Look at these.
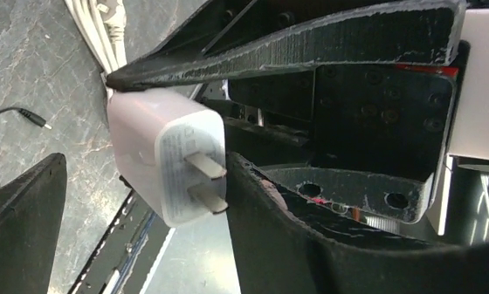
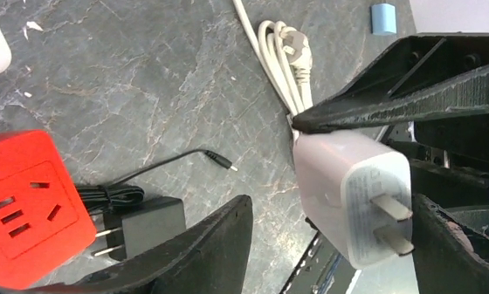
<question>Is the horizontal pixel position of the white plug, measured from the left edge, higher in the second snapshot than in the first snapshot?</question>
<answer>Yes.</answer>
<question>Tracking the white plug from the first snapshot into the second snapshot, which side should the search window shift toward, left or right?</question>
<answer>Right.</answer>
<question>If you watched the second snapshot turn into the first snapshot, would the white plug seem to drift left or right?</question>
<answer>Left.</answer>
